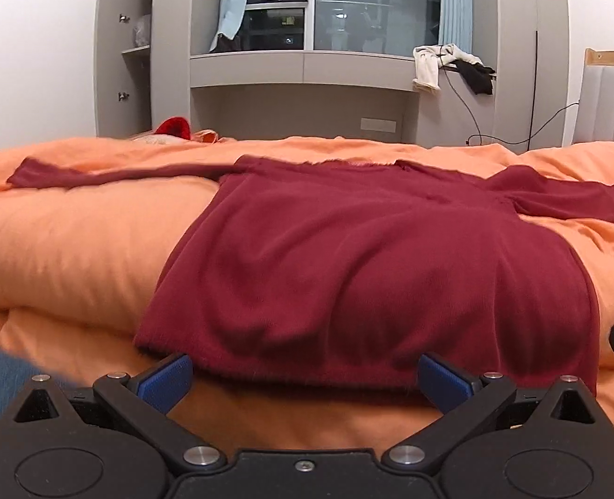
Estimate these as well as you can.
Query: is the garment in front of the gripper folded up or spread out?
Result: spread out flat
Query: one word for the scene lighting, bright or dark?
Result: Bright
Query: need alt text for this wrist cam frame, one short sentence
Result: A robot gripper faces a dark red long-sleeved garment laid out on an orange bed cover.
Query: How far from the camera would you say the orange duvet at (67, 248) is (cm)?
Result: 27 cm
